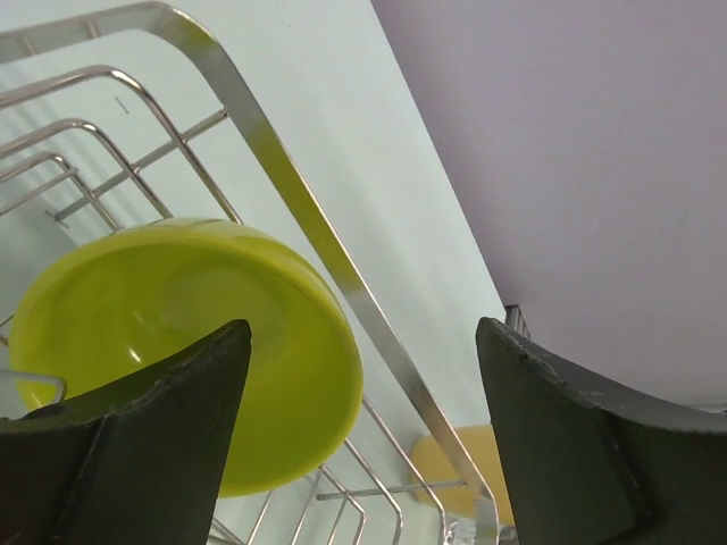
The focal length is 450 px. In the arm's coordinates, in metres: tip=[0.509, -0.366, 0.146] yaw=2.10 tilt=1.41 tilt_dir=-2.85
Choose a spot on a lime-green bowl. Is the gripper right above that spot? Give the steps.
Lime-green bowl: at (140, 292)
Where the gripper would land: (350, 331)
Error right in the image ≈ -0.036 m
Error up in the image ≈ 0.020 m
Image right, in the arm's axes = (cos(yaw), sin(yaw)) = (cos(2.10), sin(2.10)) = (-0.505, 0.863)
Image up, in the arm's axes = (-sin(yaw), cos(yaw)) = (-0.863, -0.505)
Move = error right * image right + error up * image up = -0.036 * (-0.505, 0.863) + 0.020 * (-0.863, -0.505) = (0.001, -0.041) m
Goal = tip + move = (0.509, -0.366) + (0.001, -0.041) = (0.510, -0.407) m
Distance to move = sqrt(0.001^2 + (-0.041)^2) = 0.041 m
Lined up (within 0.02 m)? 0.041 >= 0.02, so no
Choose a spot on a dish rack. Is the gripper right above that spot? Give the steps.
Dish rack: at (160, 19)
Where the gripper would land: (350, 331)
Error right in the image ≈ -0.077 m
Error up in the image ≈ 0.084 m
Image right, in the arm's axes = (cos(yaw), sin(yaw)) = (cos(2.10), sin(2.10)) = (-0.505, 0.863)
Image up, in the arm's axes = (-sin(yaw), cos(yaw)) = (-0.863, -0.505)
Move = error right * image right + error up * image up = -0.077 * (-0.505, 0.863) + 0.084 * (-0.863, -0.505) = (-0.034, -0.109) m
Goal = tip + move = (0.509, -0.366) + (-0.034, -0.109) = (0.475, -0.475) m
Distance to move = sqrt((-0.034)^2 + (-0.109)^2) = 0.114 m
Lined up (within 0.02 m)? 0.114 >= 0.02, so no
